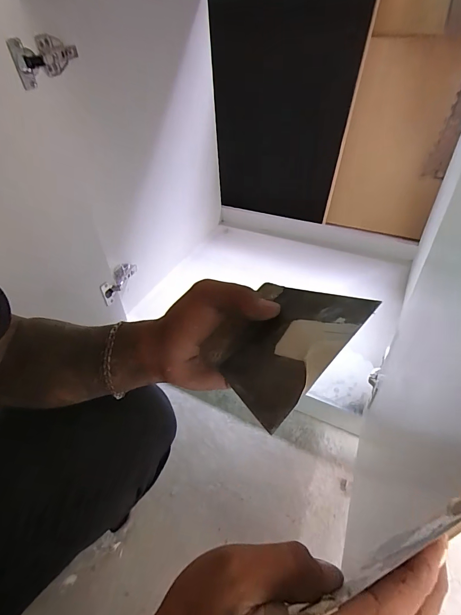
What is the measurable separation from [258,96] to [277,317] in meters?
1.25

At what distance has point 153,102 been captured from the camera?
2.661 ft

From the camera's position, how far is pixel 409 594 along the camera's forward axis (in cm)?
15.0

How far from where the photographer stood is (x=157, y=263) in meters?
1.58

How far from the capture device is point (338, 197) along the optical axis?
156.5 cm

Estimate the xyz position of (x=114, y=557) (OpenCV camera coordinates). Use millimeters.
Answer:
(-197, 427, 582)

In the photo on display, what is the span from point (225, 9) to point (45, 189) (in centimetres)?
77.9

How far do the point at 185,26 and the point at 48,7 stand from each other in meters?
0.24

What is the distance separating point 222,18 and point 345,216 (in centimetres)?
89.3

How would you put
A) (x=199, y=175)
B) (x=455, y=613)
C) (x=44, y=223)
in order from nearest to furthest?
(x=455, y=613), (x=44, y=223), (x=199, y=175)

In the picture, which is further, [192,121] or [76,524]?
[192,121]

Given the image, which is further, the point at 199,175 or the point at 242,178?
the point at 242,178

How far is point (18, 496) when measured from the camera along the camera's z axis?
1.179ft

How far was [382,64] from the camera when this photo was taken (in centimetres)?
117.6

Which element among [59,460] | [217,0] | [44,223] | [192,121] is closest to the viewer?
[59,460]

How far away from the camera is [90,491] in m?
0.38

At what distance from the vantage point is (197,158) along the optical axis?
1.31 meters

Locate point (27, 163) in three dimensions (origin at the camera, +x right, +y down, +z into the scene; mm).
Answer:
(-402, -284, 676)

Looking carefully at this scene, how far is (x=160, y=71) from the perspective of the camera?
29.28 inches

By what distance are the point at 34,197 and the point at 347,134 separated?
1233 mm

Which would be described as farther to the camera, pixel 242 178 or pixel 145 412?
pixel 242 178

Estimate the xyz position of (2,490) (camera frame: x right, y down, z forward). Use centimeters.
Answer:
(-24.0, 19.3, 35.6)

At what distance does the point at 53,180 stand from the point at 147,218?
31.26 inches
